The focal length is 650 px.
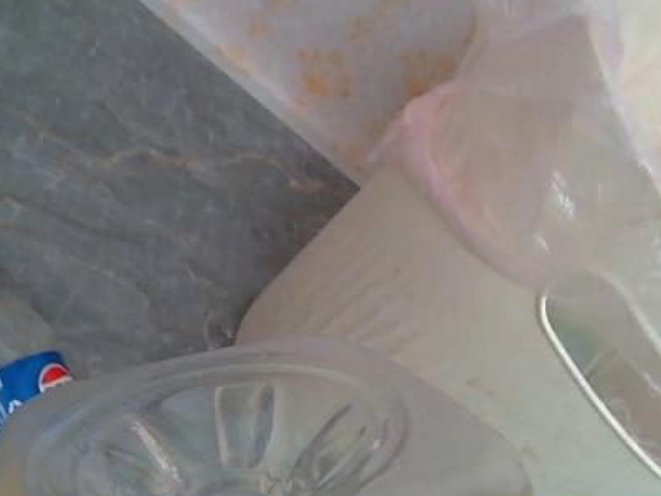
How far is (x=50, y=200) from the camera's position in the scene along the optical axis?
0.413 metres

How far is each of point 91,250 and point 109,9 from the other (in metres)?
0.231

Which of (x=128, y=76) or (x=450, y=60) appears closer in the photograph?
(x=128, y=76)

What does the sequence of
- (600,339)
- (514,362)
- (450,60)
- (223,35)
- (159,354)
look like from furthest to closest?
(223,35), (450,60), (159,354), (514,362), (600,339)

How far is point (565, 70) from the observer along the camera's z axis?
220 mm

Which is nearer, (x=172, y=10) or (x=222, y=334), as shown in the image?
(x=222, y=334)

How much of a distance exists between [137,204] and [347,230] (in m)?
0.183

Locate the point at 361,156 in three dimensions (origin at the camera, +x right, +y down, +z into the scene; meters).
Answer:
(0.028, -0.086, 0.626)

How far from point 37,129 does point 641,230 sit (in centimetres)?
38.2

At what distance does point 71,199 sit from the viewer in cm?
42.3

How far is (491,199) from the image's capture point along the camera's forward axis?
23.8 centimetres

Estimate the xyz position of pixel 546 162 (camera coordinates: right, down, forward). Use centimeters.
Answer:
(6.9, -2.7, 21.7)

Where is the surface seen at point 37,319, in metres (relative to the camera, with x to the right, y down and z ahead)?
(-0.156, 0.038, 0.332)

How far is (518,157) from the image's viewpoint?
22.8 centimetres

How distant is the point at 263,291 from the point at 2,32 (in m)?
0.266

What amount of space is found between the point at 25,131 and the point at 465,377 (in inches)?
13.16

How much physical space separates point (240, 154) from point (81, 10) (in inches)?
6.64

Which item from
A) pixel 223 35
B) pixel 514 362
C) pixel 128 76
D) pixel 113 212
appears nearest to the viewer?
pixel 514 362

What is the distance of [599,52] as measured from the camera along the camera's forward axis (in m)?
0.217

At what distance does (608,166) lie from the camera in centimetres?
20.4

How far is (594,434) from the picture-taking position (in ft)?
0.767

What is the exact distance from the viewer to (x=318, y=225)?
549 millimetres

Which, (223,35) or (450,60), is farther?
(223,35)
